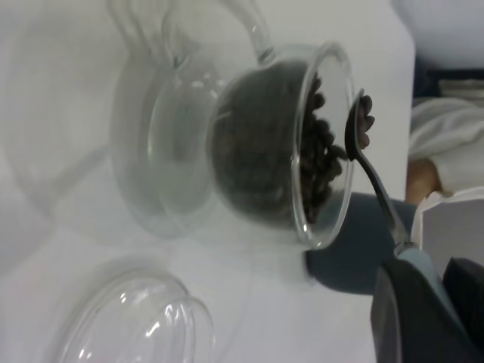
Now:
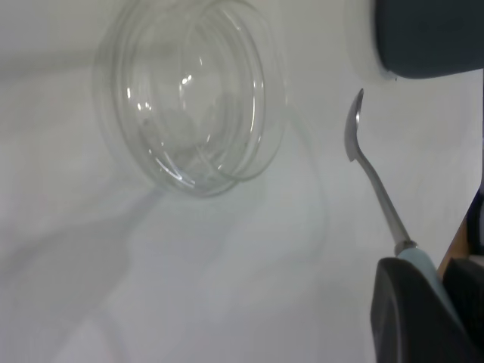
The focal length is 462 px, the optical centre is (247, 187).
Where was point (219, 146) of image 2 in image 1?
out of view
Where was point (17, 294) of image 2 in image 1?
out of view
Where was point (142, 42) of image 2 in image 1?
[83, 318]
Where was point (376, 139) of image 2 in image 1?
[294, 339]
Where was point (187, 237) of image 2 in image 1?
out of view
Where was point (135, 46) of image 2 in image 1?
[75, 324]
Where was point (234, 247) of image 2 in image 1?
out of view
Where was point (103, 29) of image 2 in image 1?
[47, 318]
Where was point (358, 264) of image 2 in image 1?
out of view
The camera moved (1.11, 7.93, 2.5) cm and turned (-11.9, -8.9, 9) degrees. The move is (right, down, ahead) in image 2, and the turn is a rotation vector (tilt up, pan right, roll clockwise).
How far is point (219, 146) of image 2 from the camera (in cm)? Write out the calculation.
In image 1: out of view, so can't triangulate
Estimated depth: about 23.3 cm
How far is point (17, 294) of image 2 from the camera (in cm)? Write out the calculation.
In image 1: out of view, so can't triangulate
Estimated depth: about 15.2 cm
